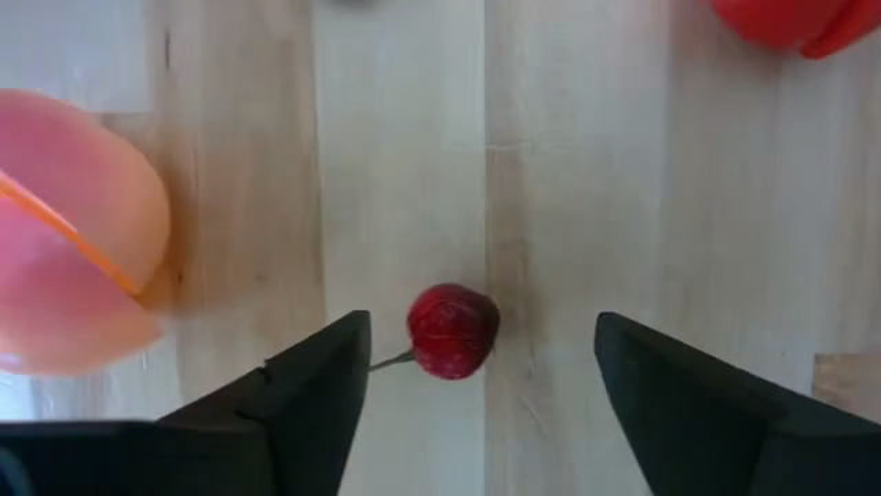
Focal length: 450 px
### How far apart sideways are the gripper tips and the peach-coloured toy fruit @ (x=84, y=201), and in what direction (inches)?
left by 3.2

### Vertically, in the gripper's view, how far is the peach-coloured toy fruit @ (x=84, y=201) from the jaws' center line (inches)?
up by 1.4

